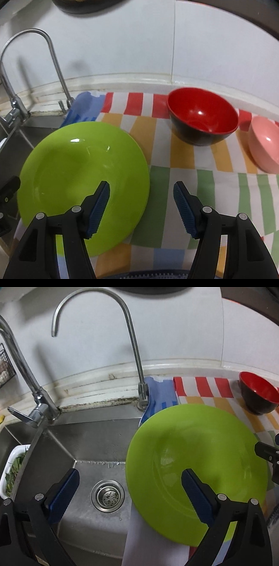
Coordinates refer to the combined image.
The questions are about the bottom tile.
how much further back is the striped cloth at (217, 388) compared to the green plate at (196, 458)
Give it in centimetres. 10 centimeters
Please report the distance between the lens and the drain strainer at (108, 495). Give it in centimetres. 34 centimeters
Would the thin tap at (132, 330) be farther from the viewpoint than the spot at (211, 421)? No
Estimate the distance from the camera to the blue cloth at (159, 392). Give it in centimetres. 27 centimeters
